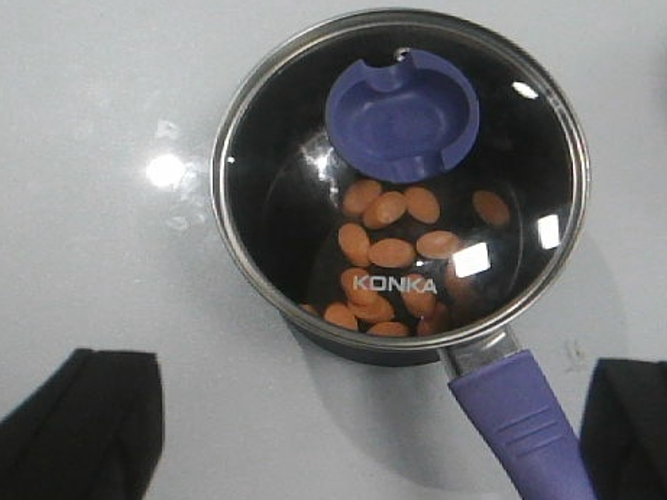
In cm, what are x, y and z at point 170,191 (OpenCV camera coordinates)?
(-9.5, -3.4, 41.7)

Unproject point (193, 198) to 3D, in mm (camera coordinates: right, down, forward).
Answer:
(-81, -30, 414)

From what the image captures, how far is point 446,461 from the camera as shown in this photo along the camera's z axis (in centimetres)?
36.3

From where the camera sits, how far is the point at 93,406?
9.3 cm

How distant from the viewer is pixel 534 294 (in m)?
0.296

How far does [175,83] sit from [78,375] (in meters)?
0.364

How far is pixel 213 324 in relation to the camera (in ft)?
1.286

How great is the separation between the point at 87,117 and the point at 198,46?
0.262 feet

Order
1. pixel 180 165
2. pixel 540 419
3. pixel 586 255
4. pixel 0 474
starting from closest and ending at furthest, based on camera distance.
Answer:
1. pixel 0 474
2. pixel 540 419
3. pixel 586 255
4. pixel 180 165

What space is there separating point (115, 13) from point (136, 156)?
0.331ft

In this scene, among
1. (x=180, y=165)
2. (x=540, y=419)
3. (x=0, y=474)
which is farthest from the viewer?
(x=180, y=165)

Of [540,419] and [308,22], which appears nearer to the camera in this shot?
[540,419]

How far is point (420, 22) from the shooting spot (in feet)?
1.116

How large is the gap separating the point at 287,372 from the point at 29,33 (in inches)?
10.55

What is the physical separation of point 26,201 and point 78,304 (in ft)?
0.232

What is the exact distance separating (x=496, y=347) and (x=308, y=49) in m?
0.165

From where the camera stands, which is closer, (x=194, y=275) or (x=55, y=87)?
(x=194, y=275)

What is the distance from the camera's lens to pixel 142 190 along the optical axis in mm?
418

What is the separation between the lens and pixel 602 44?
0.431m

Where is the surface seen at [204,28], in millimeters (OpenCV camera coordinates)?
(-80, -139, 448)

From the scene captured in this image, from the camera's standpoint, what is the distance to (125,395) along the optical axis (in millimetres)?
96

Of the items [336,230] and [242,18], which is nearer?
[336,230]

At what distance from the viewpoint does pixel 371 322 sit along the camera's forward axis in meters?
0.364
